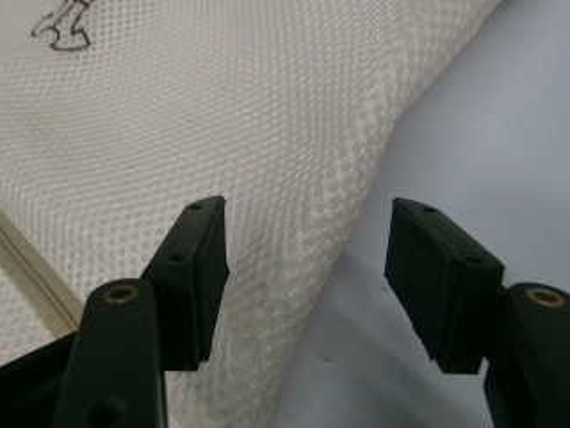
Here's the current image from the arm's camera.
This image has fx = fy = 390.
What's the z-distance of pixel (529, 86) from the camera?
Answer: 150 millimeters
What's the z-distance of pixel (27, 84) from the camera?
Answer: 202 millimeters
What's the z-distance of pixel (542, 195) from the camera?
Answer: 132 millimeters
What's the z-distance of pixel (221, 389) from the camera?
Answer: 98 millimeters
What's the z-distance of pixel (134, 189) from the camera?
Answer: 161 millimeters
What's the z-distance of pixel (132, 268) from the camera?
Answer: 136 millimeters
